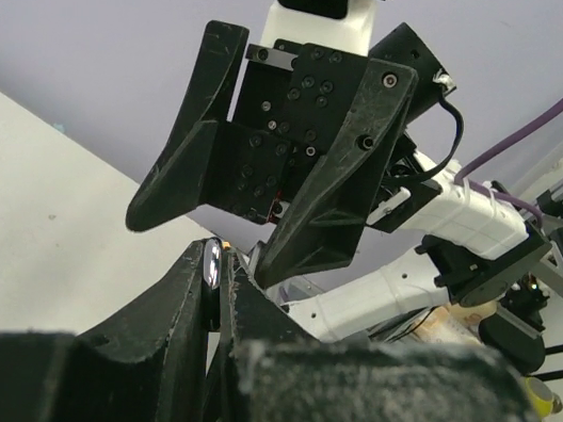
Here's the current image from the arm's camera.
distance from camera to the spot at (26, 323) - 54.3 cm
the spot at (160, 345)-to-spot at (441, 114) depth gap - 68.9 cm
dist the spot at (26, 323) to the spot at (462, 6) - 73.6 cm
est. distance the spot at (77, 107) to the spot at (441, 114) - 64.0 cm
